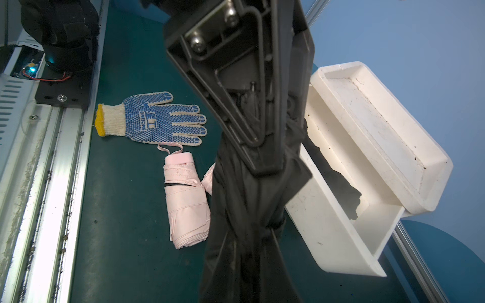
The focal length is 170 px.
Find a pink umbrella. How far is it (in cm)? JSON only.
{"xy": [186, 202], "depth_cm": 30.6}
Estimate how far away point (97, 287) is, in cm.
23.4
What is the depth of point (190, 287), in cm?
28.0
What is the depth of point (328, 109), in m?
0.329
